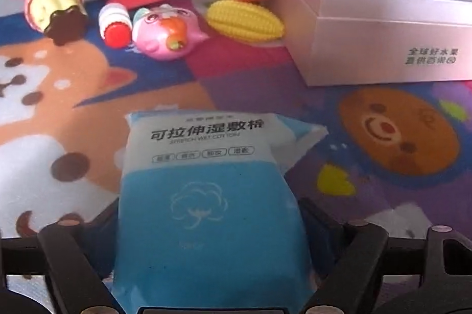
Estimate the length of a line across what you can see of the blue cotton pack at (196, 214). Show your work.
True span ≈ 5.9 cm
Endpoints: (118, 212), (301, 217)
Span in pixels = √((301 − 118)² + (217 − 212)²) = 183 px
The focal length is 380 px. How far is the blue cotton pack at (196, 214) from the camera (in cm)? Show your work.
Depth = focal length × true span ÷ span in pixels = 380 × 5.9 ÷ 183 = 12.3 cm
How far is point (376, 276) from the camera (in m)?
0.07
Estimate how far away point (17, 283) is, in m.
0.14
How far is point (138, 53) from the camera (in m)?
0.29
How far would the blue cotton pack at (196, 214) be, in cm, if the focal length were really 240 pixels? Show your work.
Depth = focal length × true span ÷ span in pixels = 240 × 5.9 ÷ 183 = 7.7 cm
